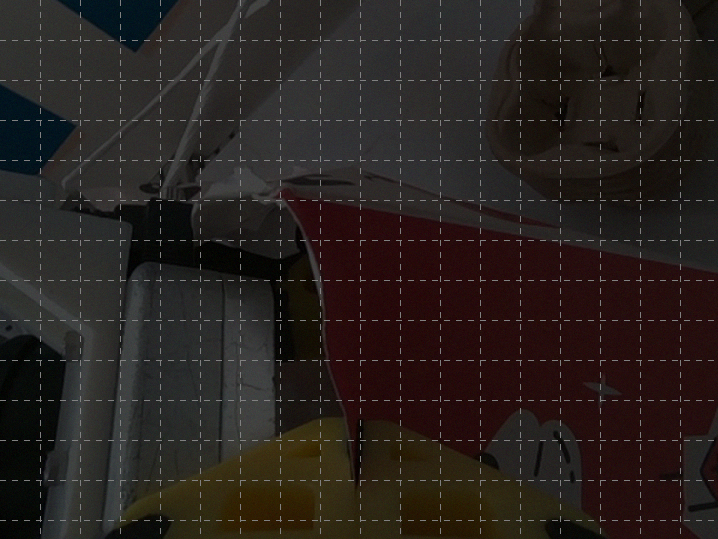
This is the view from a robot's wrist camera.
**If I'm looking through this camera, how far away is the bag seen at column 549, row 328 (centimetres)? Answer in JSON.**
{"estimate_cm": 13.7}

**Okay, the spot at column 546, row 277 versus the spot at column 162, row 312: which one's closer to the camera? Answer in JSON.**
{"estimate": "spot at column 162, row 312"}

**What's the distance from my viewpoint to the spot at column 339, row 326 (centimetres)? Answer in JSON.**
{"estimate_cm": 10.2}

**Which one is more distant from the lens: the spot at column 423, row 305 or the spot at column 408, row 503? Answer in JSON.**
{"estimate": "spot at column 423, row 305"}

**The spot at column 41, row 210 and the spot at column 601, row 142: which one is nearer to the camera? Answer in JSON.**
{"estimate": "spot at column 41, row 210"}

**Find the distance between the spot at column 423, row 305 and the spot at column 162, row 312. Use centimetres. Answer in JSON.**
{"estimate_cm": 4.9}

